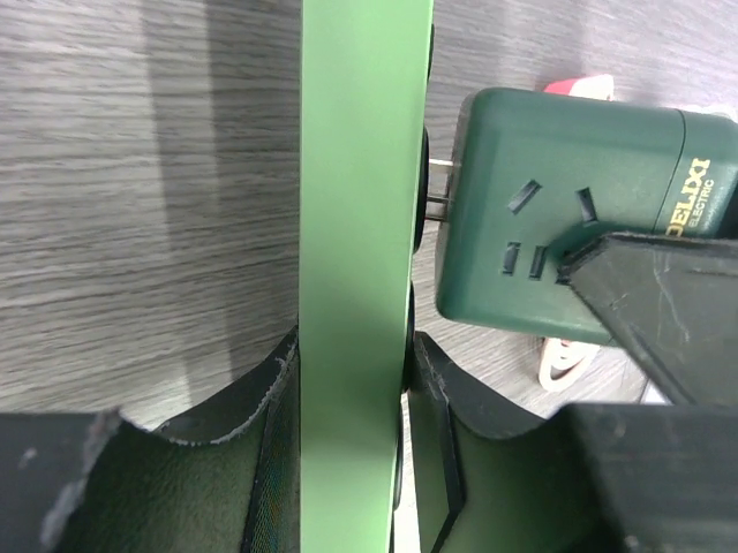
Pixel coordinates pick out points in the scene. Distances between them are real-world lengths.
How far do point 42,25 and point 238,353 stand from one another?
103mm

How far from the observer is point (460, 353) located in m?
0.239

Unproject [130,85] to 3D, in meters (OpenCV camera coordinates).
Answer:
(-0.062, -0.050, 0.116)

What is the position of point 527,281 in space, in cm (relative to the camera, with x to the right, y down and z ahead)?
(3.7, 0.1, 10.6)

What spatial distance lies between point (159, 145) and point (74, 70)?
0.081 ft

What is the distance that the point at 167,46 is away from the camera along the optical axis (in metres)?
0.120

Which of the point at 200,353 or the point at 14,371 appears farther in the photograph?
the point at 200,353

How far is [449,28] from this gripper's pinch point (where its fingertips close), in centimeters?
13.0

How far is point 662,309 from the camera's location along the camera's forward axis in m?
0.091

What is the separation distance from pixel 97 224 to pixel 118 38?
4.7 cm

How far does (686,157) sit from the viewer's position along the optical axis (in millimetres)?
94

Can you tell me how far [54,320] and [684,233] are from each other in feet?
0.505

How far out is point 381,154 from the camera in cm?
10.6

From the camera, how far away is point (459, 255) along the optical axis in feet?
0.354

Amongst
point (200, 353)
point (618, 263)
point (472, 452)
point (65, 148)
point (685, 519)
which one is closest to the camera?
point (685, 519)

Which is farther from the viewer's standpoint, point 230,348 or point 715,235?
point 230,348

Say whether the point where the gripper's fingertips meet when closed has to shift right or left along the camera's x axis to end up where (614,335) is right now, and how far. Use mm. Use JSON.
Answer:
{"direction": "right", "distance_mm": 55}

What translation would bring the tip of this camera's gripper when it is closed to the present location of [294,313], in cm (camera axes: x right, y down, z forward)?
(-2.4, -0.5, 1.6)

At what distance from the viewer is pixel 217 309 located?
0.146 m

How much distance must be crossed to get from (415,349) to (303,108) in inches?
2.59

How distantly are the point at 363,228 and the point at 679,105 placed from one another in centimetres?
38.1

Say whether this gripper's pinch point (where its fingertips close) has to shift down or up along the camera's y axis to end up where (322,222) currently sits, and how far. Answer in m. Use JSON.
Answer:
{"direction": "up", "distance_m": 0.032}

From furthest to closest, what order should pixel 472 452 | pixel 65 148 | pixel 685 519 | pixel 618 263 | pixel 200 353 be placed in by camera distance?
pixel 200 353 > pixel 65 148 > pixel 618 263 > pixel 472 452 > pixel 685 519

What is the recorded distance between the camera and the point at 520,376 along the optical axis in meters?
0.288

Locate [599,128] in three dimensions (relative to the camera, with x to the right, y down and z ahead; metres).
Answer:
(0.049, -0.032, 0.096)

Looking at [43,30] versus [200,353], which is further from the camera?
[200,353]

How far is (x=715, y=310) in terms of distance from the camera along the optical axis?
90 mm
